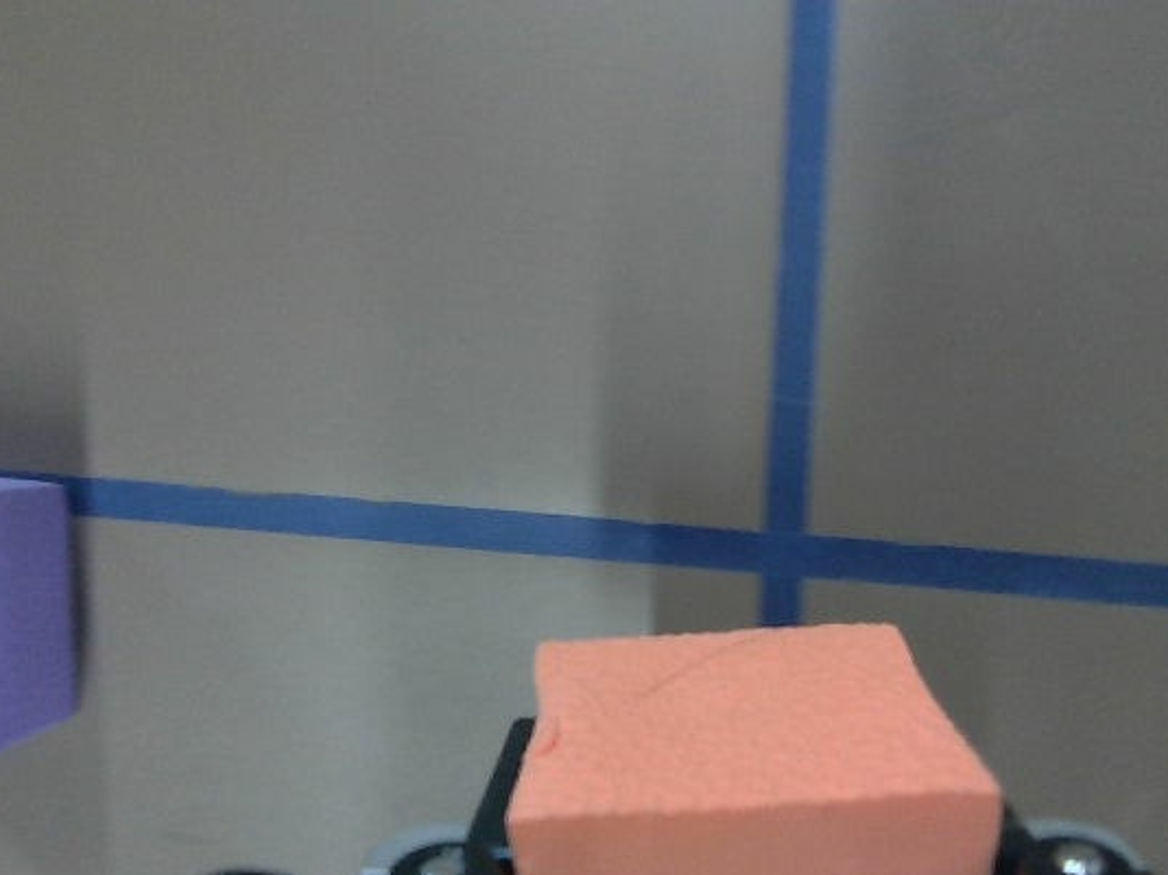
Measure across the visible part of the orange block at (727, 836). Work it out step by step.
Real size ≈ 5.4 cm
Edges: (511, 836), (996, 836)
Size in pixels = 996 − 511 = 485 px
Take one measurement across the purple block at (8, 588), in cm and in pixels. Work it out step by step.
Real size ≈ 6.3 cm
Edges: (8, 481), (8, 745)
Size in pixels = 745 − 481 = 264 px
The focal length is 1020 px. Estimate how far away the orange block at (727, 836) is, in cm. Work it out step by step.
Depth = focal length × real size ÷ size in pixels = 1020 × 5.4 ÷ 485 = 11.4 cm
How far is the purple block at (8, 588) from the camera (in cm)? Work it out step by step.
Depth = focal length × real size ÷ size in pixels = 1020 × 6.3 ÷ 264 = 24.3 cm
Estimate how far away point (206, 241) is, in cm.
23.4
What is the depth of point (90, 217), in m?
0.23
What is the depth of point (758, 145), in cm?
22.5
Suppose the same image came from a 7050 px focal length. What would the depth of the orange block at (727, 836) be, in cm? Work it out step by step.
Depth = focal length × real size ÷ size in pixels = 7050 × 5.4 ÷ 485 = 78.5 cm
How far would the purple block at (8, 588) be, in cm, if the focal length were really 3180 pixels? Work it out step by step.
Depth = focal length × real size ÷ size in pixels = 3180 × 6.3 ÷ 264 = 75.9 cm
